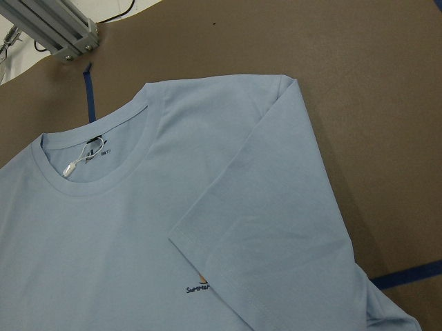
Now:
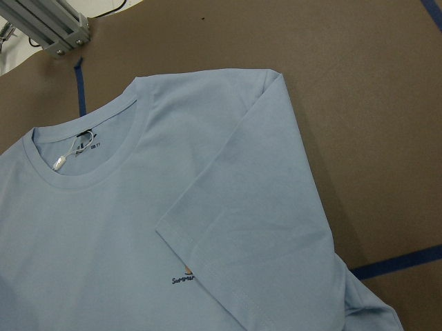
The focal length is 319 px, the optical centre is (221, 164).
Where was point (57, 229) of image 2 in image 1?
[68, 237]
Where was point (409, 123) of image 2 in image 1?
[427, 129]
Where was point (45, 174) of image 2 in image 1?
[55, 181]
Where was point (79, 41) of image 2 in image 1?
[88, 47]
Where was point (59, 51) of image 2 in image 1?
[68, 56]
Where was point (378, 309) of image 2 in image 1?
[400, 320]
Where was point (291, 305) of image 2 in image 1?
[311, 316]
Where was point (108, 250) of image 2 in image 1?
[120, 259]
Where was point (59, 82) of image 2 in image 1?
[67, 87]
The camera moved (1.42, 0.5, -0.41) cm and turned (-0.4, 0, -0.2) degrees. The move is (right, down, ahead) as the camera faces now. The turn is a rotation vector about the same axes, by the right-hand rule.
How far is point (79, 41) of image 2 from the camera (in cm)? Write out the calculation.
Same point in image 1: (88, 47)
Lens distortion: small
Corrected for the turn = (88, 47) rotated by (0.4, 0, 0.2) degrees = (88, 44)
Disparity in x = 88 - 79 = 9 px, too small to triangulate
Estimated depth ≈ 43.2 cm
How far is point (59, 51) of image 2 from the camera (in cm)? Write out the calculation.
Same point in image 1: (68, 56)
Lens distortion: small
Corrected for the turn = (68, 56) rotated by (0.4, 0, 0.2) degrees = (68, 53)
Disparity in x = 68 - 59 = 9 px, too small to triangulate
Estimated depth ≈ 43.8 cm
